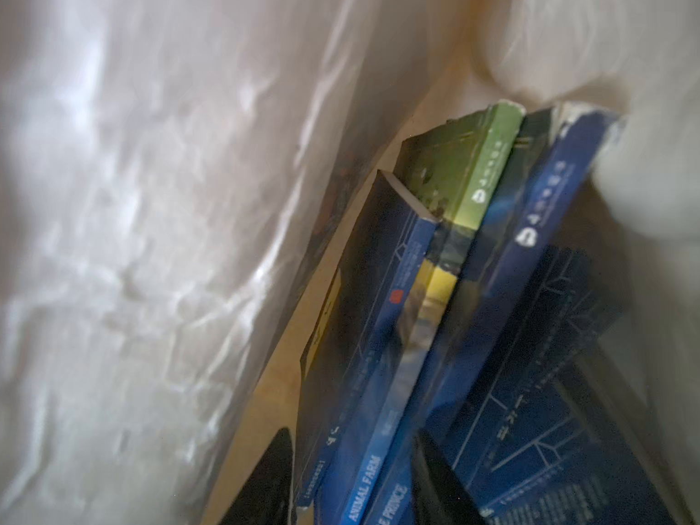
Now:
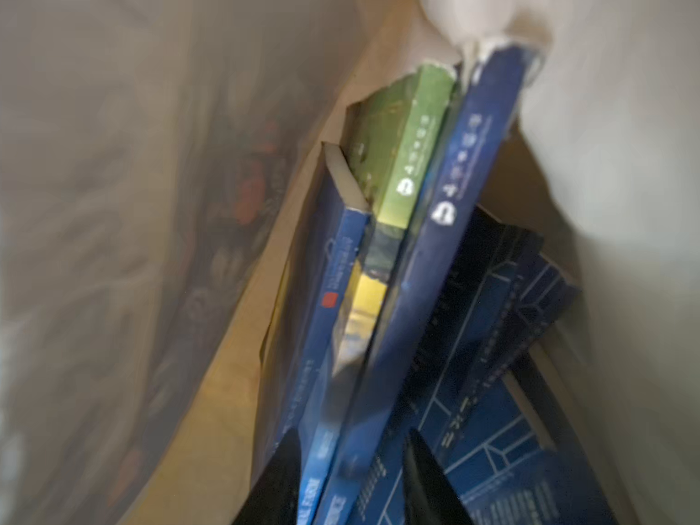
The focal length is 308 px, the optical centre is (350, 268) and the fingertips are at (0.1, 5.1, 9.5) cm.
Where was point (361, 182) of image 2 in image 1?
[425, 199]
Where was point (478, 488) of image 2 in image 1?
[528, 481]
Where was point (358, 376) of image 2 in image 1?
[426, 358]
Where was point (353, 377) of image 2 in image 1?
[421, 359]
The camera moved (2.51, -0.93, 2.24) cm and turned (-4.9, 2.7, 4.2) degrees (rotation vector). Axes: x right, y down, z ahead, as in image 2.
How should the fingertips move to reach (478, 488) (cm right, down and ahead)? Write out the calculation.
Same point in image 1: (528, 481)
Lens distortion: small
Corrected for the turn = (528, 481) rotated by (4.9, -2.7, -4.2) degrees = (514, 428)
Disparity in y = 428 - 488 = -60 px
Pixels from centre = 428 - 268 = 160 px
Depth = (focal length × move down - pixels from centre × move ahead) / disparity = (308 × (-0.93) - 160 × 2.24) / (-60) = (-286.44 - 358.4) / (-60) = -644.84 / (-60) = 10.7 cm
Right of the camera ≈ 4.4 cm
Down from the camera ≈ 7.1 cm
Offset = (right, down, depth) - fingertips = (4.4, 7.1, 10.7) - (0.1, 5.1, 9.5) = (4.3, 2.0, 1.2) cm
Between the fingers? no
